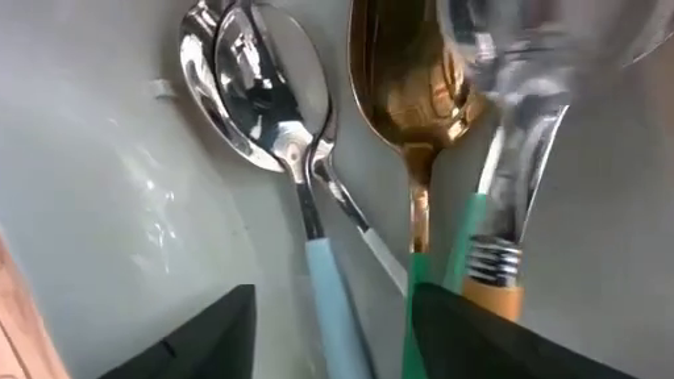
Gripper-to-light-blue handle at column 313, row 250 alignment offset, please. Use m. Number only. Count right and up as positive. -0.008, 0.005
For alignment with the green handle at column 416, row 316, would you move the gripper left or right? right
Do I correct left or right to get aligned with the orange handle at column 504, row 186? right
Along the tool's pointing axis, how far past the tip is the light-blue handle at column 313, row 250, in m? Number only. 0.025
